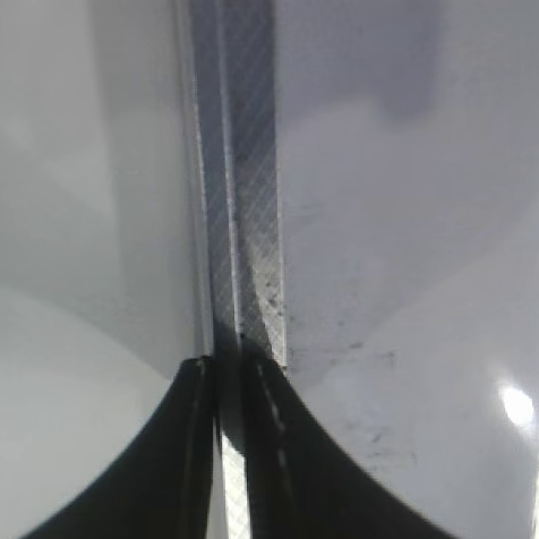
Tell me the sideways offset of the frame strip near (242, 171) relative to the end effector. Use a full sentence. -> The left/right displacement of the frame strip near (242, 171) relative to the tool tip is 0.2 cm to the right.
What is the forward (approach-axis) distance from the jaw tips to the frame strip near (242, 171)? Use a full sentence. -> Along the tool axis, the frame strip near (242, 171) sits beyond the tool tip by 0.5 cm.
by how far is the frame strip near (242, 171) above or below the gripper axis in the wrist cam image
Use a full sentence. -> For the arm to point straight at the frame strip near (242, 171), its up/down shift in the gripper's own frame is 4.9 cm up.
